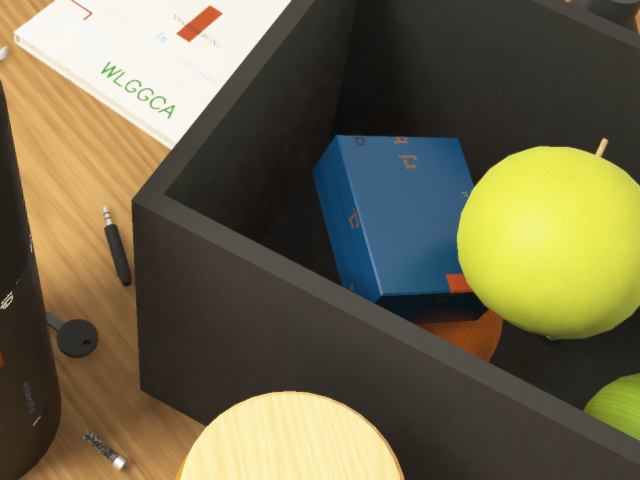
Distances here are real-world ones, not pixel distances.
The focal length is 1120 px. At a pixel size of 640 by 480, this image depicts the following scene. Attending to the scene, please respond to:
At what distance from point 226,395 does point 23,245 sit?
0.472ft

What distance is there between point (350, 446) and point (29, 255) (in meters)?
0.144

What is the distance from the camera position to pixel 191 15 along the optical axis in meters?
0.705

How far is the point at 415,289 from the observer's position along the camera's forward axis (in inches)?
18.90

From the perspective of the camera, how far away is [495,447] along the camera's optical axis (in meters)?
0.437

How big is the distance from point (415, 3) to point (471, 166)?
0.109m

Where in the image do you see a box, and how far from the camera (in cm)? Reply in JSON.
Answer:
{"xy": [399, 223], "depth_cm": 49.5}

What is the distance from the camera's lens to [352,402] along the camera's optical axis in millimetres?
468

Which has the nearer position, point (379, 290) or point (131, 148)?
point (379, 290)

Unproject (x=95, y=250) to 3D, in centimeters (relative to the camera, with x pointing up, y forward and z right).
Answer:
(-0.6, 61.6, -12.3)

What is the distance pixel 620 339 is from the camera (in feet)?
2.032

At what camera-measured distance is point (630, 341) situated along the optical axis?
0.620 meters

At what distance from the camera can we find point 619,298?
436mm

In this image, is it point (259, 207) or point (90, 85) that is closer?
point (259, 207)

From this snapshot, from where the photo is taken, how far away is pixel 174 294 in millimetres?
474

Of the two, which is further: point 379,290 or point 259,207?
point 259,207

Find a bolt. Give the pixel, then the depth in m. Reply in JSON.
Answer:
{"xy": [107, 452], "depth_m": 0.548}

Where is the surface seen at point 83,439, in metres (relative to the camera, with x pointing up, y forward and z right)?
(-0.099, 0.556, -0.117)

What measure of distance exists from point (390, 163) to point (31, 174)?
23.3cm
